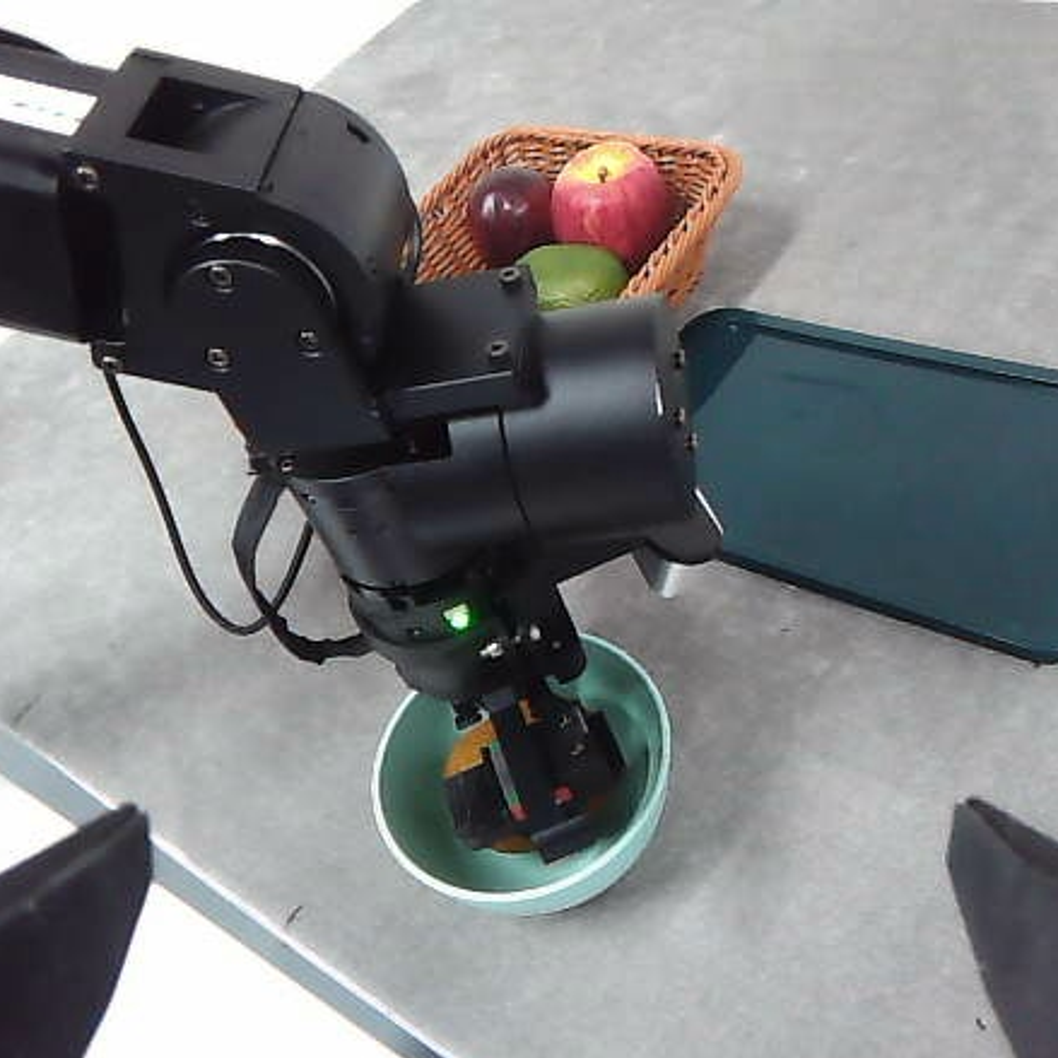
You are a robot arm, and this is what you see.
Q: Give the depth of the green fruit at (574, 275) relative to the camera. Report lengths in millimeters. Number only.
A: 598
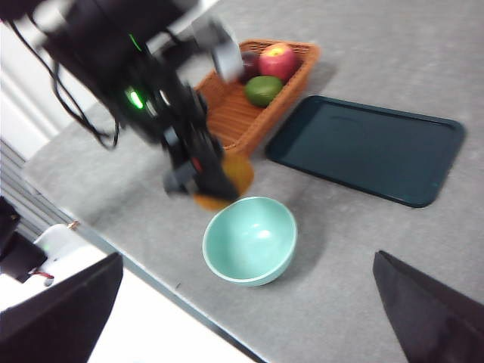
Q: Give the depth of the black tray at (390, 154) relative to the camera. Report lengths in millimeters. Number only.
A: 503
